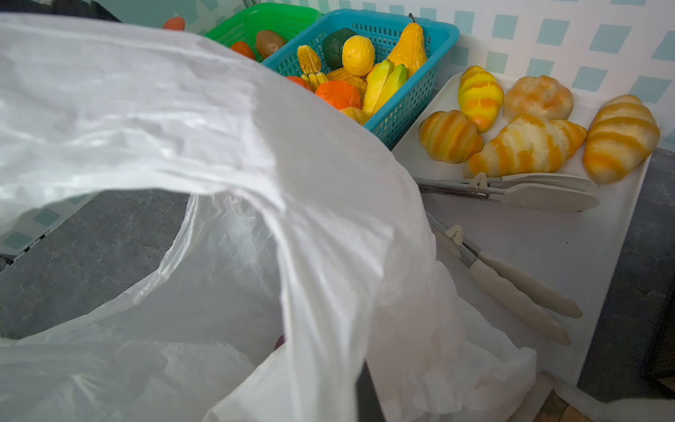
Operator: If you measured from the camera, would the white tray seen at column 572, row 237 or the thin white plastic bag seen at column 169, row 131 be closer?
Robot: thin white plastic bag
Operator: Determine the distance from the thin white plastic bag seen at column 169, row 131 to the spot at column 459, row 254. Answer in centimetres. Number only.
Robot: 29.1
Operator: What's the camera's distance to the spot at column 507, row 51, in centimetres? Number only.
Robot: 39.7
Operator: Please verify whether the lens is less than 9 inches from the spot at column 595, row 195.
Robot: no
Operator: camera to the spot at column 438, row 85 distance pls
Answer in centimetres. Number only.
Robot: 48.9
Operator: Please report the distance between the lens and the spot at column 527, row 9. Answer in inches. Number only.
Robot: 13.7
